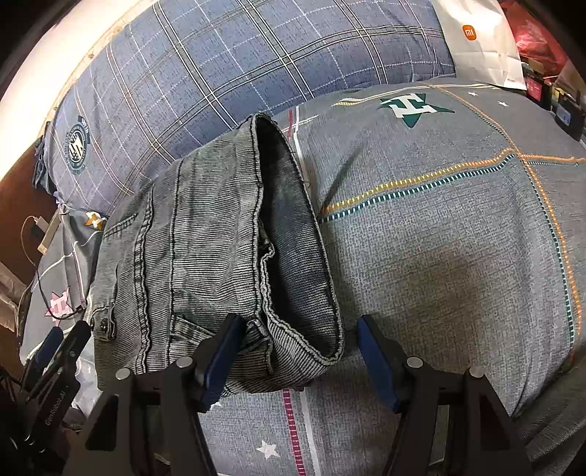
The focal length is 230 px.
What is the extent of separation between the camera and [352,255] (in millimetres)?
161

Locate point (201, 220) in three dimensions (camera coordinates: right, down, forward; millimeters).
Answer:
(-67, -23, 153)

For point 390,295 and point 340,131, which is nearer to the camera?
point 390,295

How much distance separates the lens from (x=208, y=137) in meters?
0.398

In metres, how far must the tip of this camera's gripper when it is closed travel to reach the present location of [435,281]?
0.096

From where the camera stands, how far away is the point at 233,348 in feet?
0.318

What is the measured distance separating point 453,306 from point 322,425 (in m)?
0.118

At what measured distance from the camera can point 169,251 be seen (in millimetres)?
156

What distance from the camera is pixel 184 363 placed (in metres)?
0.073

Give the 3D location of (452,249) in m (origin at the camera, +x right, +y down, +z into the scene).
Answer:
(0.113, -0.001, 0.135)

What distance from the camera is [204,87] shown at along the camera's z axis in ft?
1.067

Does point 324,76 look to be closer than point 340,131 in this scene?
No

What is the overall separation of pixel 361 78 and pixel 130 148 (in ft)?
1.673

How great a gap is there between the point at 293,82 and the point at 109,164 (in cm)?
46.7

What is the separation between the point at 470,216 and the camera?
5.39 inches

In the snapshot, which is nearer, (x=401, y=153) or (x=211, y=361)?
(x=211, y=361)

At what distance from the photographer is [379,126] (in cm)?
21.6

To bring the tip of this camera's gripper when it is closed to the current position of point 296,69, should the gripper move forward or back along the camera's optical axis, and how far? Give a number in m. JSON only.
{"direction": "forward", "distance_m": 0.187}

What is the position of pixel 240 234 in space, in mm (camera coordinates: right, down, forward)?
(-34, -11, 140)

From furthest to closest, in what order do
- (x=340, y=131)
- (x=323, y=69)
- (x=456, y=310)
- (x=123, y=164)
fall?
(x=123, y=164), (x=323, y=69), (x=340, y=131), (x=456, y=310)

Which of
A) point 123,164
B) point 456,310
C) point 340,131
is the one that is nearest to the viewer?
point 456,310

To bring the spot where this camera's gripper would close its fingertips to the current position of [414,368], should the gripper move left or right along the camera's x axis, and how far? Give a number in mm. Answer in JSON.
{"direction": "right", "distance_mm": 44}

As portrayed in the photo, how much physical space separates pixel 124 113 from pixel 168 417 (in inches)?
22.13

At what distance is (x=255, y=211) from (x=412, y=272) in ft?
0.370

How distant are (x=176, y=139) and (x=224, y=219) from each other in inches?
14.91

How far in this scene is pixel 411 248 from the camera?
0.147 metres

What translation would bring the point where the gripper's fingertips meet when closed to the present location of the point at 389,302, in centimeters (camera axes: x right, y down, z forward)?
(6.1, -0.3, 0.8)
